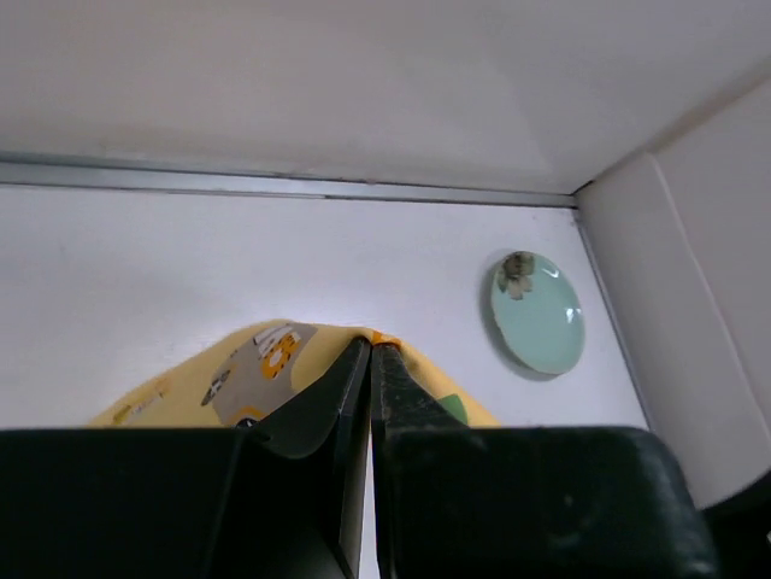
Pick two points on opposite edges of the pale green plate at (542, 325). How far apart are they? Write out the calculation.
Real span ≈ 19.1 cm
Edges: (512, 262), (567, 371)
Apparent span = √((567 - 512)² + (371 - 262)²) = 122 px
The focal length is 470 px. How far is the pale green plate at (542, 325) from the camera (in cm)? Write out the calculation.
Distance = focal length · real span / apparent span = 470 · 19.1 / 122 = 73.6 cm
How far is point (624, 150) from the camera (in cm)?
79.2
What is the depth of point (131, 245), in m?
0.47
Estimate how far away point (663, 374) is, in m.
0.82
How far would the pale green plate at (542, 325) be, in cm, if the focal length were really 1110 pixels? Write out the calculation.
Distance = focal length · real span / apparent span = 1110 · 19.1 / 122 = 173.8 cm
